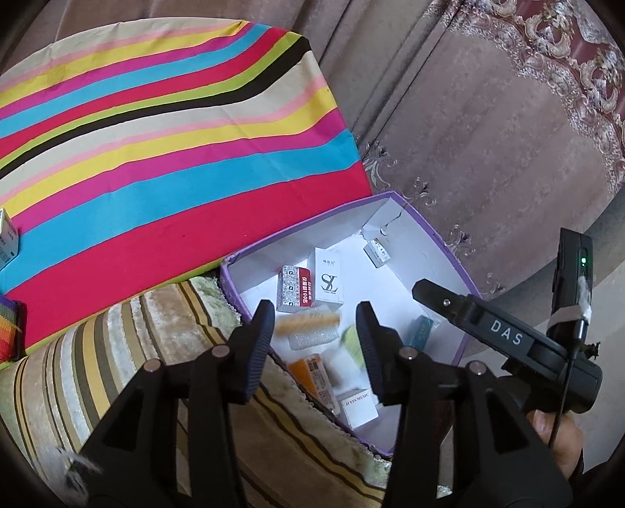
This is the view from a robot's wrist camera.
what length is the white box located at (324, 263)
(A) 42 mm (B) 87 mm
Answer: (B)
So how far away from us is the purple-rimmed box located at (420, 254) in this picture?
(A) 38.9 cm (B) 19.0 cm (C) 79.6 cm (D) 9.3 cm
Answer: (A)
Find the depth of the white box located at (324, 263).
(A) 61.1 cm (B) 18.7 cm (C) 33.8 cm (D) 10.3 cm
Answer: (C)
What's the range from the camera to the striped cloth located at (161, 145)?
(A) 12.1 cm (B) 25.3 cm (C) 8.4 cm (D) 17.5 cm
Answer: (B)
